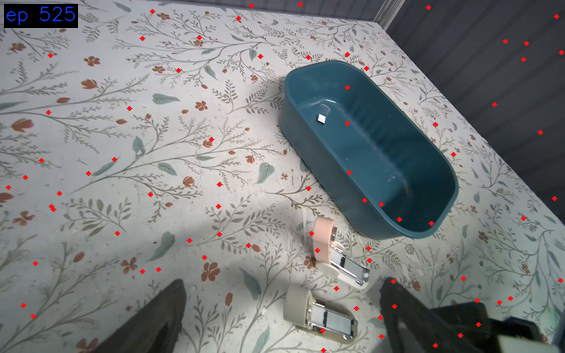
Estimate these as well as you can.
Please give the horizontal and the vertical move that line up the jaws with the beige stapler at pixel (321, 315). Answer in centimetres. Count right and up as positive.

+3.7, -10.2

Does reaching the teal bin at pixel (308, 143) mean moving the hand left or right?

right

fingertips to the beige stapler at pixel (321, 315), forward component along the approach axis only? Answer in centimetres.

4.8

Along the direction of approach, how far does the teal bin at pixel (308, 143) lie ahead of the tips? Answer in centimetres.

17.6

